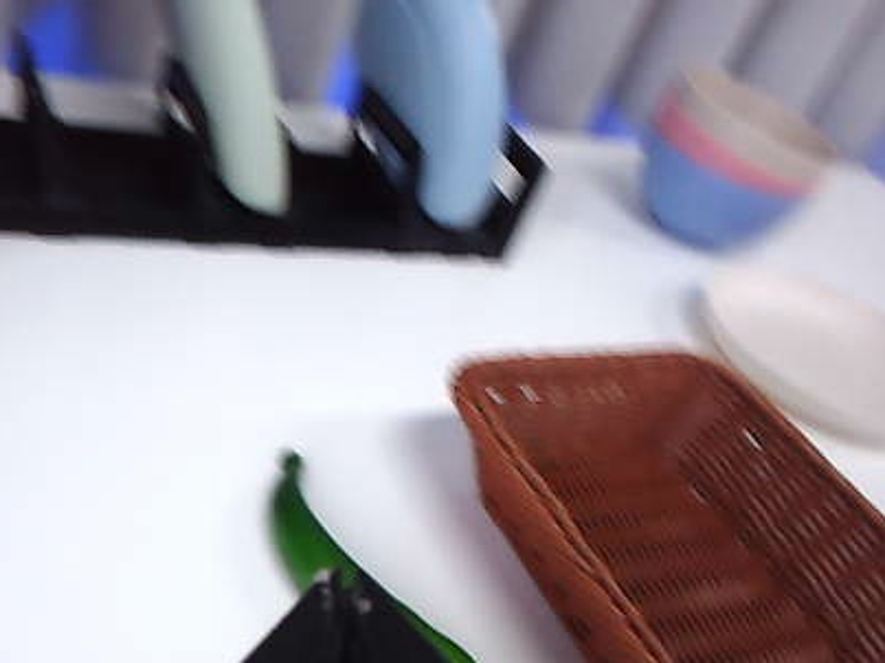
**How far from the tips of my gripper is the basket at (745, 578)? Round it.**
about 42 cm

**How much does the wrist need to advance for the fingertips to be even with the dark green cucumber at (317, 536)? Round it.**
about 27 cm

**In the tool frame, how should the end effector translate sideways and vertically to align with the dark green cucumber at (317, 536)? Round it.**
left 1 cm; down 13 cm

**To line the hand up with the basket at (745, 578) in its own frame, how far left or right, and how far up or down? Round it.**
right 20 cm; down 18 cm

